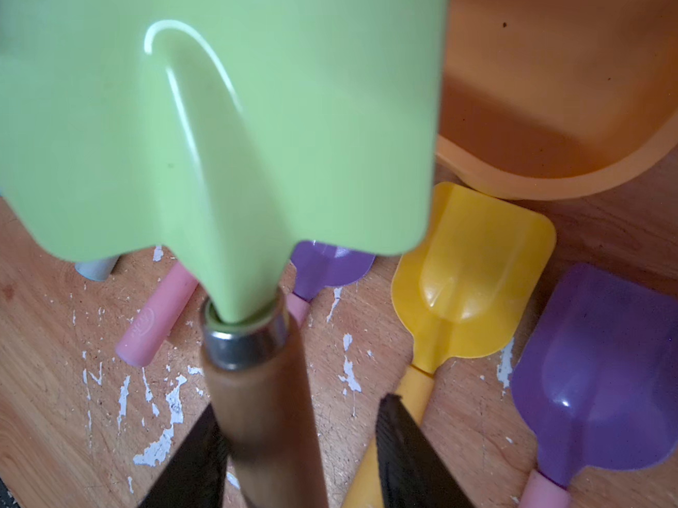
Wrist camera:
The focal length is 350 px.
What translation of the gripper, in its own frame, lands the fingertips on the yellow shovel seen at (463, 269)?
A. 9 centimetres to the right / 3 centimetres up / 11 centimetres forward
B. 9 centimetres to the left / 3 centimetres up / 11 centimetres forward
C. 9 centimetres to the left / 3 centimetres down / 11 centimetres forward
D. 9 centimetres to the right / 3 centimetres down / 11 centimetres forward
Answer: D
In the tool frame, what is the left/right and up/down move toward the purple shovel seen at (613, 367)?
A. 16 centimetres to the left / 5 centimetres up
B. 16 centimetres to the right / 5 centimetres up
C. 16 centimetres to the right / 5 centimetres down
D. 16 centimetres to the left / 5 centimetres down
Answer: C
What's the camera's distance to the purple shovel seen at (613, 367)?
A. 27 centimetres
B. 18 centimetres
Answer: B
